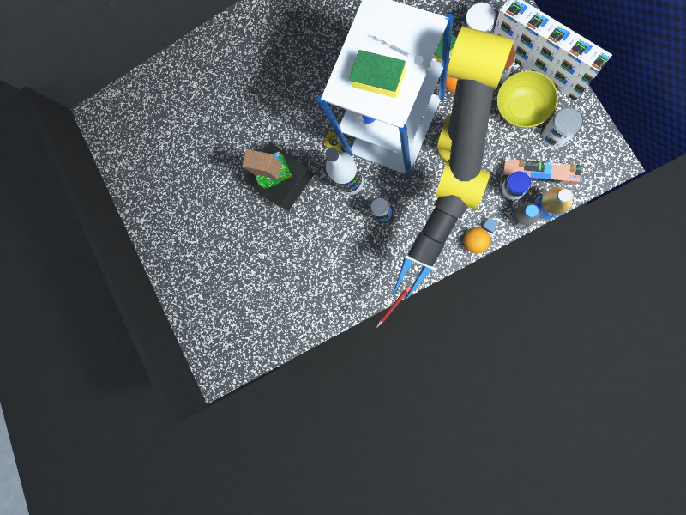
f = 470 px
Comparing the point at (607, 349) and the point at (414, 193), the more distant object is the point at (607, 349).
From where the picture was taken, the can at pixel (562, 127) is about 1.20 m away.
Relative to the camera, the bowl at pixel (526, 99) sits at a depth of 1.32 m.
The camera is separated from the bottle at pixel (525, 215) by 1.20 m.
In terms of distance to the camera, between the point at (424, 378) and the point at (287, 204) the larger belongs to the point at (424, 378).
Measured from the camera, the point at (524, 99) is 1.33 m away.
